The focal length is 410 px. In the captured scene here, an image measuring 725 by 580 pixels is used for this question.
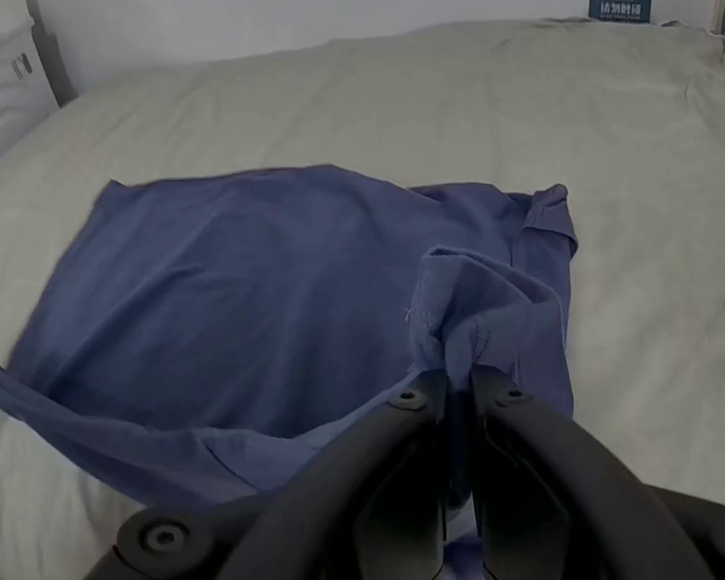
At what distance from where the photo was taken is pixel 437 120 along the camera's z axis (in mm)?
505

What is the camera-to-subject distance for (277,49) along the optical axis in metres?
1.008

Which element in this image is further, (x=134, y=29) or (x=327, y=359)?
(x=134, y=29)

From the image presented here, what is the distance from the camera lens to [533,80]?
53.5 cm

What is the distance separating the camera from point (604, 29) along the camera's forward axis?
25.46 inches

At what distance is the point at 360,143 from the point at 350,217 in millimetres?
171

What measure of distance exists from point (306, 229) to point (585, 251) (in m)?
0.262

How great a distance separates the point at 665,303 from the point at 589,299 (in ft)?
0.213

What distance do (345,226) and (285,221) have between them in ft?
0.250

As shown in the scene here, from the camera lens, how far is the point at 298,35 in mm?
964

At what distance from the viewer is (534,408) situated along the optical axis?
83mm

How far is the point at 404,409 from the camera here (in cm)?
9.3

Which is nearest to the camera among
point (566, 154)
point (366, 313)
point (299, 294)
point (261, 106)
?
point (366, 313)

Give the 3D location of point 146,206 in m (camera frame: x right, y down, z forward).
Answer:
(-0.299, -0.095, 0.509)

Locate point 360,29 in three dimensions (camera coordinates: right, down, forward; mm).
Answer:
(-37, -671, 919)

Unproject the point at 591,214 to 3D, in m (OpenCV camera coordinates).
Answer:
(0.217, -0.066, 0.338)

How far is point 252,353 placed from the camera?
33.5 cm

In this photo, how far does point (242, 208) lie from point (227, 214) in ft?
0.063

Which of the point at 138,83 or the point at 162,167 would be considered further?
the point at 138,83

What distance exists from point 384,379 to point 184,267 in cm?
25.3

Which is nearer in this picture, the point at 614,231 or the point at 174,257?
the point at 614,231

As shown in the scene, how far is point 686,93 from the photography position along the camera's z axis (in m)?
0.420

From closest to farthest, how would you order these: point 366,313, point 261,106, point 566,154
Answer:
point 366,313 → point 566,154 → point 261,106
